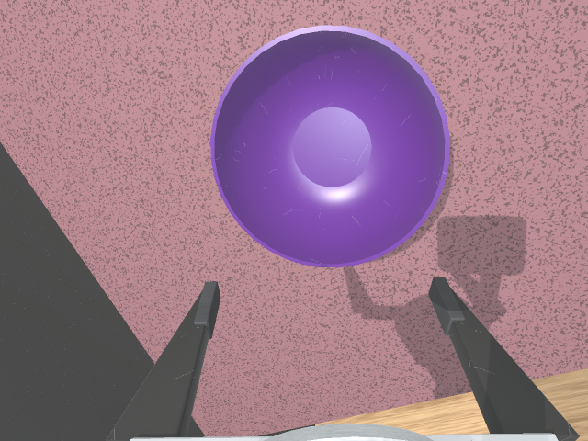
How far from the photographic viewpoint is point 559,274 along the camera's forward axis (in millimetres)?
285

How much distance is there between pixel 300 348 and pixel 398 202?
0.640 feet

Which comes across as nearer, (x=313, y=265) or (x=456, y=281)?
(x=313, y=265)

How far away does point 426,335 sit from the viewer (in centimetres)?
33.1

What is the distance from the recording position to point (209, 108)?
30.4 centimetres

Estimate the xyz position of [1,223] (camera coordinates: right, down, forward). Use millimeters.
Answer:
(-1257, 14, 1495)

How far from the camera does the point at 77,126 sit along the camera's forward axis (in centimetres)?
33.9

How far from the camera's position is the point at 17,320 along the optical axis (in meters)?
1.683

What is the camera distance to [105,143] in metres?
0.339

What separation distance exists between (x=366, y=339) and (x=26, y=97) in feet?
1.348

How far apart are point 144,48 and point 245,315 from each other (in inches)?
10.65

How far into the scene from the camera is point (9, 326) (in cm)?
171.3

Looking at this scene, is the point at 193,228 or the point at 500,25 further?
the point at 193,228

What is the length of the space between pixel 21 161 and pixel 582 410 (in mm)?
793

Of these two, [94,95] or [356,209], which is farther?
[94,95]

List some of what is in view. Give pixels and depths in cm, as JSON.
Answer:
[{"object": "bowl", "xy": [330, 146], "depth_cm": 28.8}]

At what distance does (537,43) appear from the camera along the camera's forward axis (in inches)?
9.37

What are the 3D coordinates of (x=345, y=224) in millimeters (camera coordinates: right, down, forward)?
(43, 3, 289)
